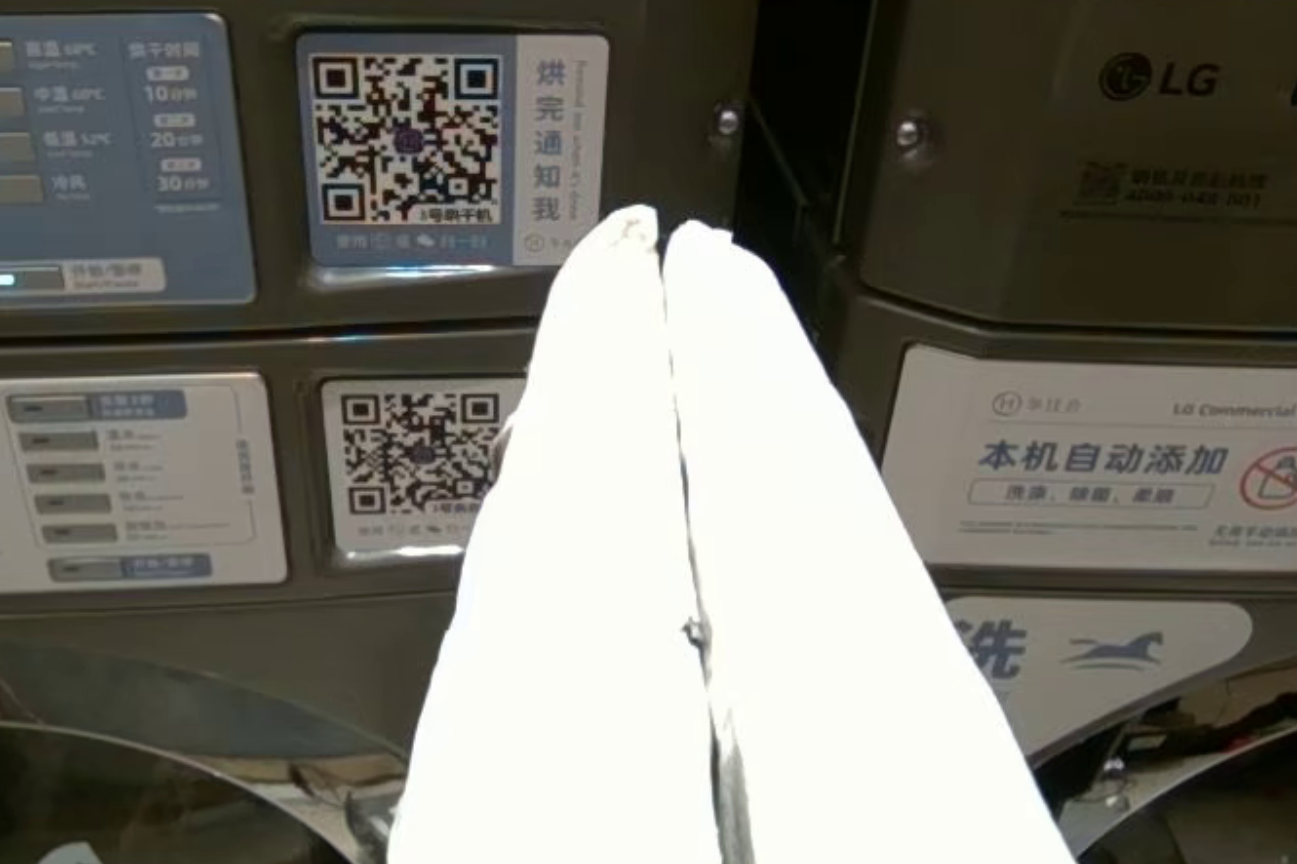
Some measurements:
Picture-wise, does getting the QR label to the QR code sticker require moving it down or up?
Up

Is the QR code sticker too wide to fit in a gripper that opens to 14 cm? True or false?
False

